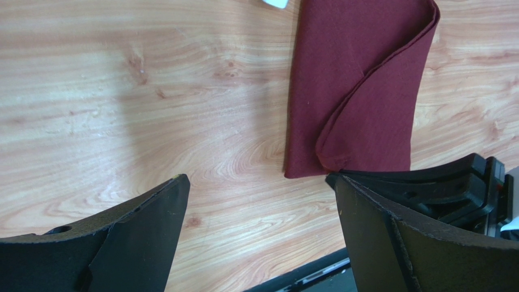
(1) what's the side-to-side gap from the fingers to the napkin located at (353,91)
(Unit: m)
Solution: Right 0.119 meters.
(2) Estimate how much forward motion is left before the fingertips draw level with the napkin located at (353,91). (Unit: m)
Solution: 0.202 meters.
